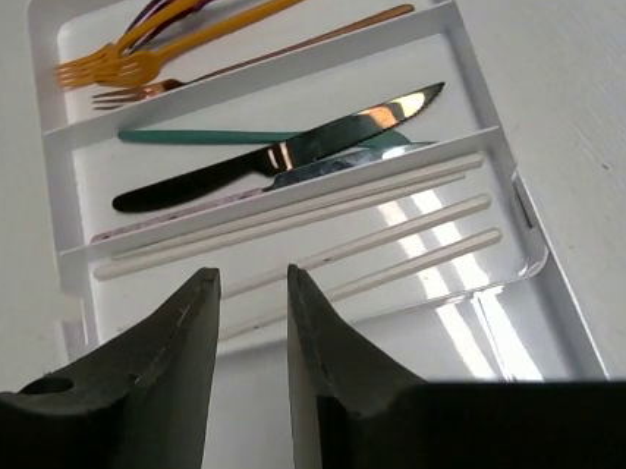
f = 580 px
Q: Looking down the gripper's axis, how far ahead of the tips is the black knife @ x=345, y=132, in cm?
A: It's 17.9 cm.
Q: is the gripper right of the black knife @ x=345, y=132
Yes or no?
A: No.
